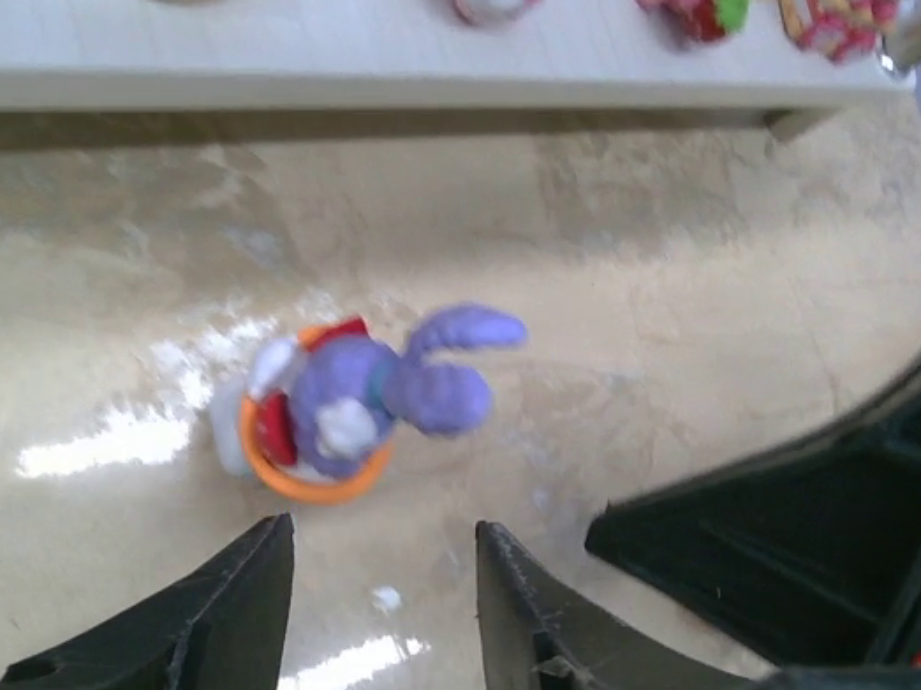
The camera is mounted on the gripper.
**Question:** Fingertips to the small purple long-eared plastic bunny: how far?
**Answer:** 3.8 centimetres

